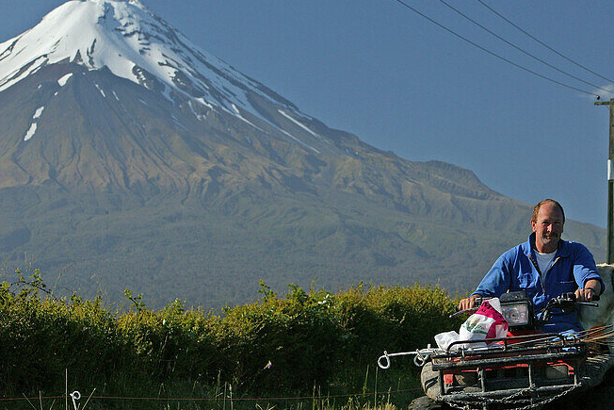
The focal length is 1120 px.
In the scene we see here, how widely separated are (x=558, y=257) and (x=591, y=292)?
52 centimetres

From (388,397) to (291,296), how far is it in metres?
3.04

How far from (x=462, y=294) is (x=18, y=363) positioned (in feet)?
57.5

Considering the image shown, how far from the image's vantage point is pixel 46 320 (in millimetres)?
17607

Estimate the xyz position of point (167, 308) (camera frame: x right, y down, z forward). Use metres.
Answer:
(-2.61, 1.94, 21.22)

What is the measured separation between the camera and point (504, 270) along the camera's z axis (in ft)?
29.3

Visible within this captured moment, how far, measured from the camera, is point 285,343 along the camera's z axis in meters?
21.8

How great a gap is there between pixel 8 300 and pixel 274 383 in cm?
609

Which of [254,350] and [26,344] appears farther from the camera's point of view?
[254,350]

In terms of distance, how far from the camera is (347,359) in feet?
77.9

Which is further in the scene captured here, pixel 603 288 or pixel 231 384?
pixel 231 384

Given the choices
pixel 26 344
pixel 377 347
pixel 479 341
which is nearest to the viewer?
pixel 479 341

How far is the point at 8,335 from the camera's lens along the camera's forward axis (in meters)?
16.9

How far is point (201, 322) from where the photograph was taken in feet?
68.0

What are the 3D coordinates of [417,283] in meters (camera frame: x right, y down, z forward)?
(2.73, 1.93, 27.58)

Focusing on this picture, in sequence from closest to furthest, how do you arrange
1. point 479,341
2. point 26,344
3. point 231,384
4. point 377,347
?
point 479,341, point 26,344, point 231,384, point 377,347

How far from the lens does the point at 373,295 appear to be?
2584cm

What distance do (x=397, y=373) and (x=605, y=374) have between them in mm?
16742

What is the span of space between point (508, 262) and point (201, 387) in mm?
11454

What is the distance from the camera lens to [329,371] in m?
22.9

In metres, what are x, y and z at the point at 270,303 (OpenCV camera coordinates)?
(-0.71, 1.95, 22.18)

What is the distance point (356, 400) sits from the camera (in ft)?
70.1

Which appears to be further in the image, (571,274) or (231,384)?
(231,384)
